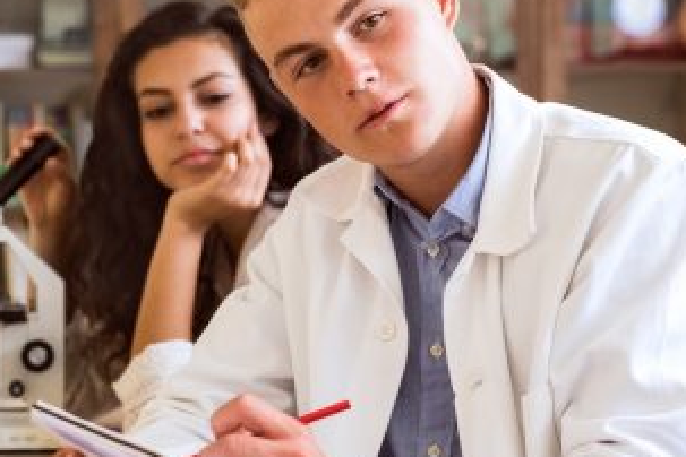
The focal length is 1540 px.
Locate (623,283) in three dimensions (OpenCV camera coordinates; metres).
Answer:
(0.27, 0.05, 1.51)

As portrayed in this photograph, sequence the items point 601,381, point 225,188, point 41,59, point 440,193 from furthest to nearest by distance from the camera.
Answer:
point 41,59, point 225,188, point 440,193, point 601,381

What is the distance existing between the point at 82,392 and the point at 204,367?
84 centimetres

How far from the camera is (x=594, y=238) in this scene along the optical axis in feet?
5.06

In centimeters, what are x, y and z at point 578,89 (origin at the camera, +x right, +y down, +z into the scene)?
(65, -38, 428)

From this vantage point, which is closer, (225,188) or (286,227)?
(286,227)

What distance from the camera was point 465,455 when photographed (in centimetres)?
156

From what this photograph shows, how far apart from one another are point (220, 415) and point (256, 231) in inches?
46.5

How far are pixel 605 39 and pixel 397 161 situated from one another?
8.36 feet

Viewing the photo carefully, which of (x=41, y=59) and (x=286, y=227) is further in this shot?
(x=41, y=59)

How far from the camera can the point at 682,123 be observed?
4.32 metres

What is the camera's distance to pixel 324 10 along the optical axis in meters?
1.71

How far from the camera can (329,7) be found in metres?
1.71

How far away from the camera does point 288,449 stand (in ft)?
4.20

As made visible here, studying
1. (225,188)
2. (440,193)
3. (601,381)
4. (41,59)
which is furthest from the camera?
(41,59)

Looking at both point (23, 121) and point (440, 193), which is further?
point (23, 121)

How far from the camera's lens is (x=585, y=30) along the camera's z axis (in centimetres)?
413

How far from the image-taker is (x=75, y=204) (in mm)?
2971

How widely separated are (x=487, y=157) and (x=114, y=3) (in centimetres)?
236

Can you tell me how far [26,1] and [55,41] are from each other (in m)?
0.13

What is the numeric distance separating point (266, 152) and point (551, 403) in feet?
3.74

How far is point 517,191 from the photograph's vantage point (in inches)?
62.9

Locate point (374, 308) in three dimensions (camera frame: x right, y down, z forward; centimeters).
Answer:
(3, 9, 170)
